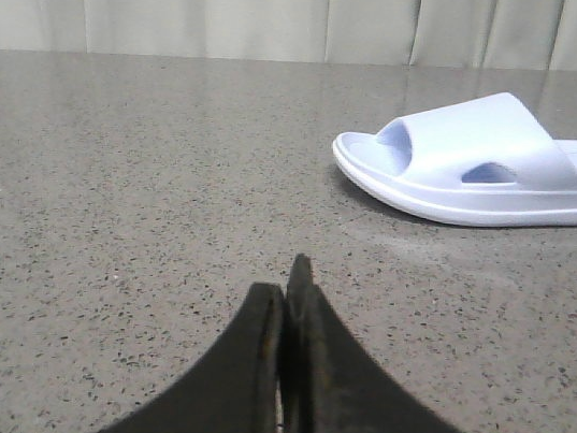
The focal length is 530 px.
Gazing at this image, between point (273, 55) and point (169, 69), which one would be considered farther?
point (273, 55)

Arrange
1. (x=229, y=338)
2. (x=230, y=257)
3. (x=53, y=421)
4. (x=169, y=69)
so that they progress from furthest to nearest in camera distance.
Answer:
(x=169, y=69)
(x=230, y=257)
(x=53, y=421)
(x=229, y=338)

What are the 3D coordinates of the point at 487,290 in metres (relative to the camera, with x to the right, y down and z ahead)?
(0.098, 0.037, 0.263)

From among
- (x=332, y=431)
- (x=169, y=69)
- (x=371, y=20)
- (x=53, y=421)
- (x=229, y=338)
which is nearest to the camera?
(x=332, y=431)

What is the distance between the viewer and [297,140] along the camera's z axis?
0.445 m

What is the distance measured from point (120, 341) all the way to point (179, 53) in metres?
0.566

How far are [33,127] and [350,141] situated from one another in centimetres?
27.0

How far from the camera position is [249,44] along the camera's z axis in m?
0.709

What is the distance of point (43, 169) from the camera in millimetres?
371

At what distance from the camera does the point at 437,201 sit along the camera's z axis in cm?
31.4

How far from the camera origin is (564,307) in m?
0.253

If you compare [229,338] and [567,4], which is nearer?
[229,338]

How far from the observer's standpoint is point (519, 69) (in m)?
0.729

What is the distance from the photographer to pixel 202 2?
0.683 meters

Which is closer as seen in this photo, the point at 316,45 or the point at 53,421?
the point at 53,421

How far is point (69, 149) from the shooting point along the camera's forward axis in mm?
405

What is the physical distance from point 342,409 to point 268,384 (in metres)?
0.015

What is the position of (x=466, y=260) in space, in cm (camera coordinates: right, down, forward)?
(9.6, 2.4, 28.6)

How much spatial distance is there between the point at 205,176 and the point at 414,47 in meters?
0.458

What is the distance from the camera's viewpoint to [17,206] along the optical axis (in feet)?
1.052

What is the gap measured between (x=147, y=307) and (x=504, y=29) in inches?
25.87

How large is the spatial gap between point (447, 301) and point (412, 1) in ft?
1.780

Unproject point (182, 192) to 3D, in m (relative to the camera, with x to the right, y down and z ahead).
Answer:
(-0.070, -0.016, 0.347)
